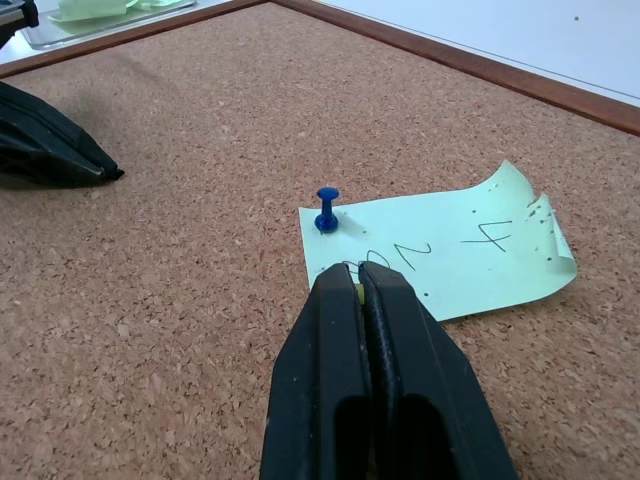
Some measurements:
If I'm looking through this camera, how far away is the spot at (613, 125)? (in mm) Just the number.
160

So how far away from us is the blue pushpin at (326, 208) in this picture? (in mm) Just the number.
124

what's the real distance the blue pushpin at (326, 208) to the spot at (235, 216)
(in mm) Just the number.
33

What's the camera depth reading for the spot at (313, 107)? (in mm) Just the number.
185

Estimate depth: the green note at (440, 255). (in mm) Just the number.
117

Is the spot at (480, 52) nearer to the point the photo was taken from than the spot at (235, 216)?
no

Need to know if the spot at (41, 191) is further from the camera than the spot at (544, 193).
yes

